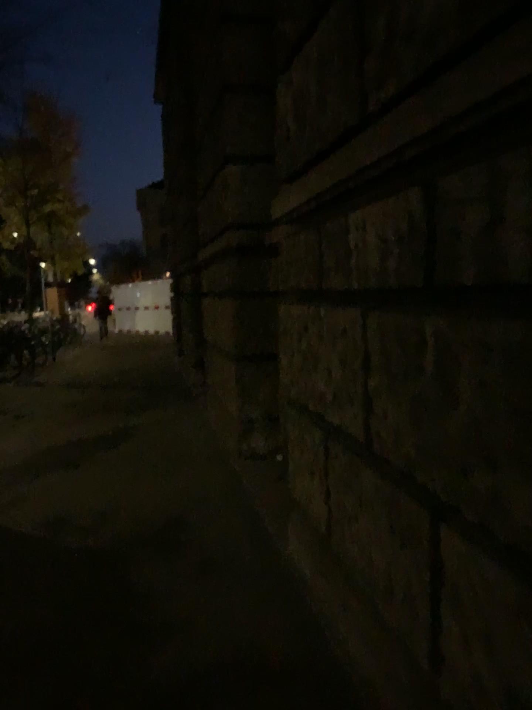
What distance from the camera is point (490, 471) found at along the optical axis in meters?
1.21

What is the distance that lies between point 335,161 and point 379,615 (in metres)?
1.46

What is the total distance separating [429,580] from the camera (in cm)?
153

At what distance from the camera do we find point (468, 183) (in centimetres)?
126

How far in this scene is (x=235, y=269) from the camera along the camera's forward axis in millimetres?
4629

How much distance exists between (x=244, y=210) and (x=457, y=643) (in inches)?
142

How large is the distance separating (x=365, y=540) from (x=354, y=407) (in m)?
0.44

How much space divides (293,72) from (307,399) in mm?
1399

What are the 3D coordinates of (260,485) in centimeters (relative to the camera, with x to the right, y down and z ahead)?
(-3, 93, 402)

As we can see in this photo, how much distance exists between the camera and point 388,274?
1.71 m

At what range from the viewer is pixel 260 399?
4801 millimetres

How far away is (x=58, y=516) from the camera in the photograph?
369cm

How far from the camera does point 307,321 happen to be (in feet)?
8.52

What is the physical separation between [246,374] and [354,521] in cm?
278

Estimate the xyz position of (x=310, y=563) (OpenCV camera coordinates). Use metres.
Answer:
(0.20, 0.97, 2.67)

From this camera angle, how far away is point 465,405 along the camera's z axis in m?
1.31

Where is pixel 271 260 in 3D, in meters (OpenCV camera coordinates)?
(0.05, -0.63, 4.34)

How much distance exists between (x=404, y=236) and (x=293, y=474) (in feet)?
5.18
